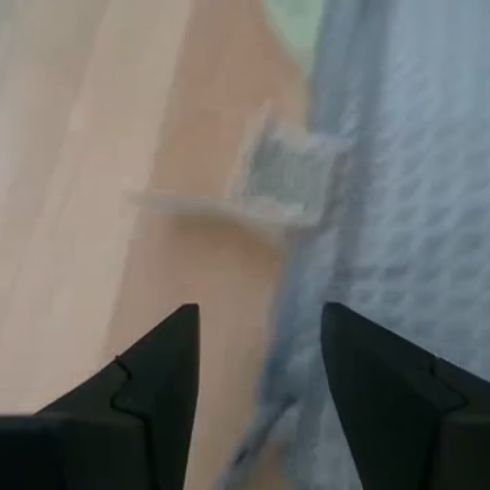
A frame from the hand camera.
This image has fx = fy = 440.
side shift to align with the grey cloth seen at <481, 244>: 5.6 cm right.
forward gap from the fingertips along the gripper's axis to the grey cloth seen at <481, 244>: 1.0 cm.
